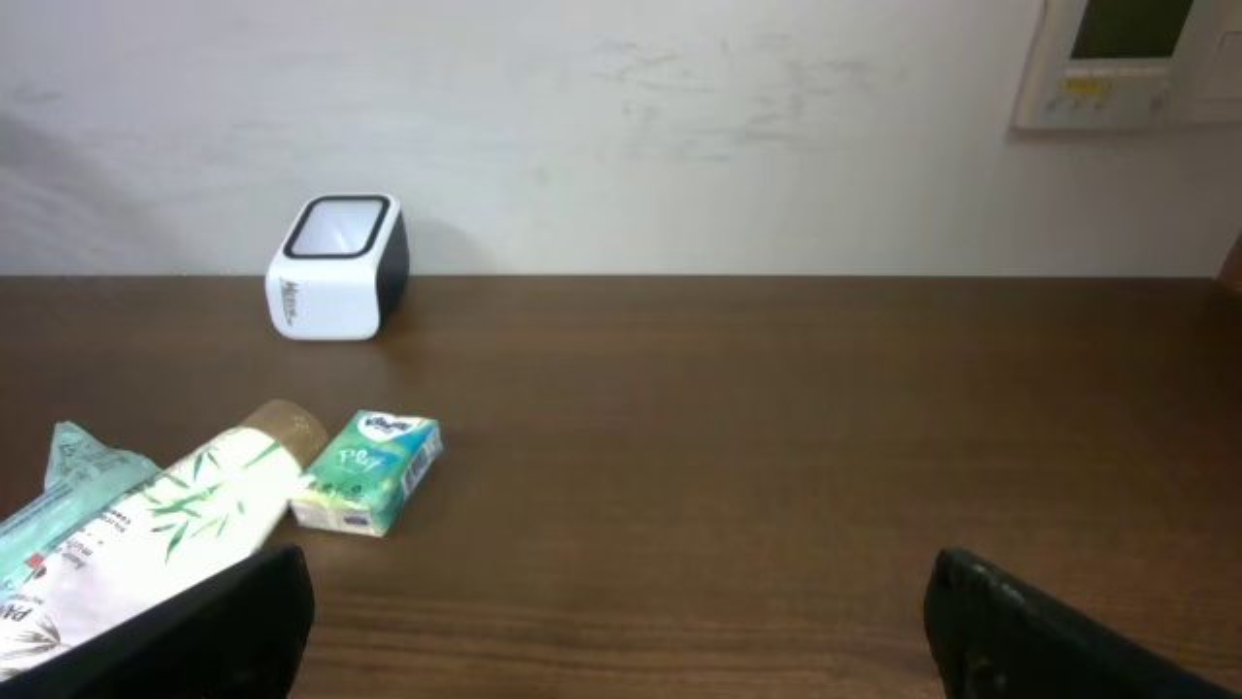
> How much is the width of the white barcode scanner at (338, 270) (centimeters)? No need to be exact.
11 cm.
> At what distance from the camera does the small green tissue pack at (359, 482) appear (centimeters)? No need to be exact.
32 cm.
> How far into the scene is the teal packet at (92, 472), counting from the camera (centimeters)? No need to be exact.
30 cm.
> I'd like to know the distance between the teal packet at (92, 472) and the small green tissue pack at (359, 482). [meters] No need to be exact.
0.12 m.
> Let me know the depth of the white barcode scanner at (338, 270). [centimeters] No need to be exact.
49 cm.
